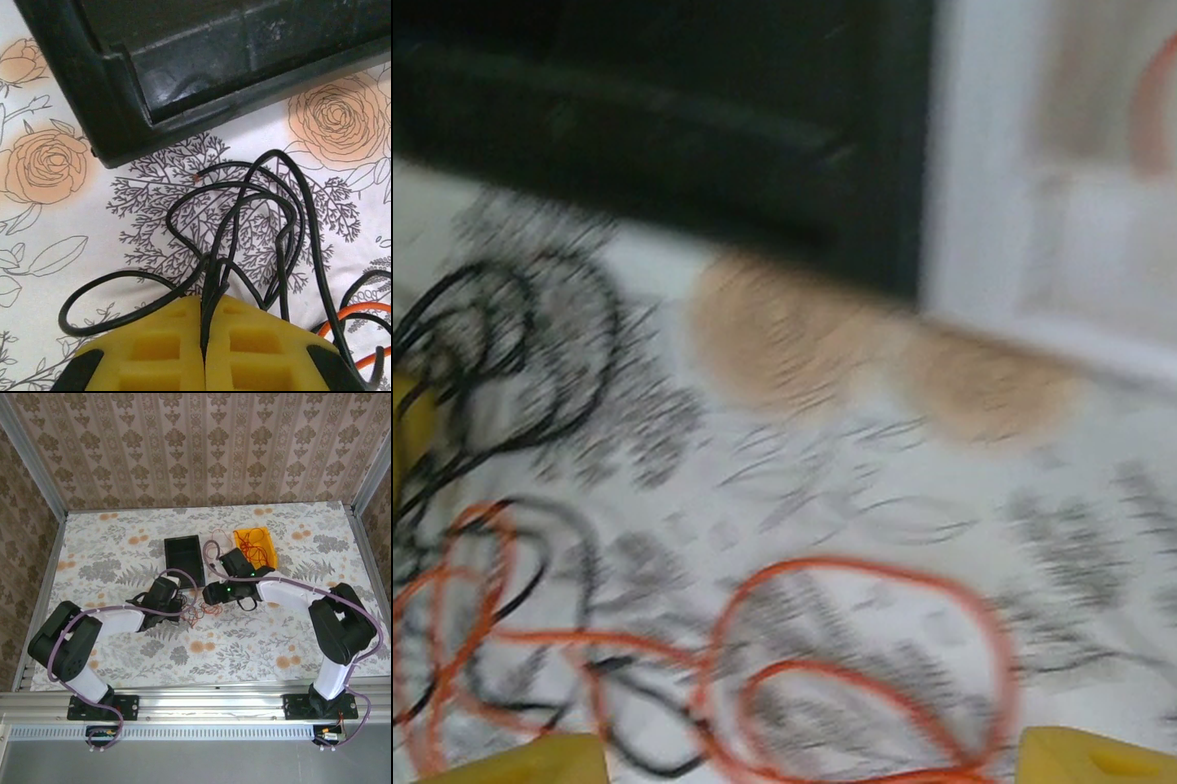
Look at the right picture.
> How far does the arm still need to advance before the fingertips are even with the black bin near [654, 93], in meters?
0.066
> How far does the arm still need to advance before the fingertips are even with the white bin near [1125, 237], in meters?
0.032
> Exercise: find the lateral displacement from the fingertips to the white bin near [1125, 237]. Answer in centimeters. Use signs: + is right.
+3.9
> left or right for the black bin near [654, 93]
left
